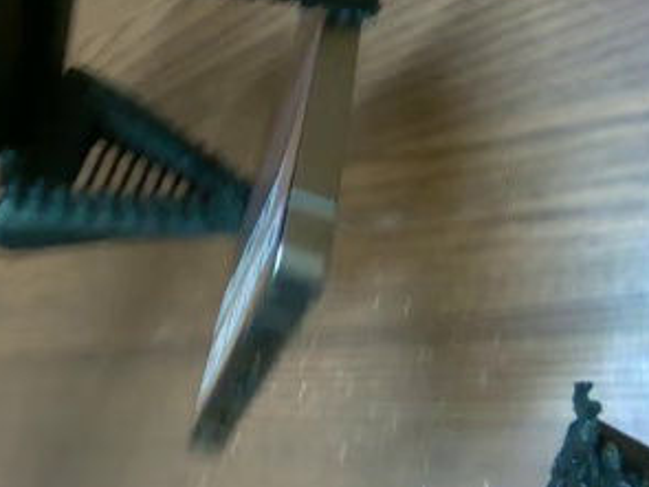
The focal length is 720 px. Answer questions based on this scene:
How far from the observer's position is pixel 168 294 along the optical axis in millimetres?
348

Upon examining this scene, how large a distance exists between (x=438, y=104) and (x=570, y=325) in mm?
100

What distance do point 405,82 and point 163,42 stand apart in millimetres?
156

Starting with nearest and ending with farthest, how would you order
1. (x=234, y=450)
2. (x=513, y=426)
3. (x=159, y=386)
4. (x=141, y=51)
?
(x=513, y=426)
(x=234, y=450)
(x=159, y=386)
(x=141, y=51)

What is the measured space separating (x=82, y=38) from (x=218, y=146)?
0.152 meters

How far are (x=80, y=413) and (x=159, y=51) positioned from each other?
0.662 ft

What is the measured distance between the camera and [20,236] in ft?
0.609

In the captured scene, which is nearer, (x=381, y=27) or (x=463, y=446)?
(x=463, y=446)

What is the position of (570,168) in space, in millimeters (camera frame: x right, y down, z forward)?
(87, -27, 271)

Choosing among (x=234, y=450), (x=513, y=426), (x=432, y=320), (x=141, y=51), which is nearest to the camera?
(x=513, y=426)

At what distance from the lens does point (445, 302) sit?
0.282 m

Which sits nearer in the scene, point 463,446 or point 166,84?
point 463,446

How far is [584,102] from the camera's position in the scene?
0.274 m

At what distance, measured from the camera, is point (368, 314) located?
11.64 inches

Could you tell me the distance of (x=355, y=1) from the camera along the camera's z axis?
0.150 m

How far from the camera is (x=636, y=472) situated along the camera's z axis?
0.086 meters

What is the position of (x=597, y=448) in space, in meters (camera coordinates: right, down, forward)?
(0.032, 0.024, 0.094)

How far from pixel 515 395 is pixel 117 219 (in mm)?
153

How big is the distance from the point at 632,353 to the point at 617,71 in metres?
0.099

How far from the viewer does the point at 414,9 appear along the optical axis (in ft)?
1.039

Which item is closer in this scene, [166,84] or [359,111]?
[359,111]

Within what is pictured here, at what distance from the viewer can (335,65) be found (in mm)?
138

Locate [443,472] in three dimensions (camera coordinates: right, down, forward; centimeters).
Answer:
(4.1, 8.1, 26.9)
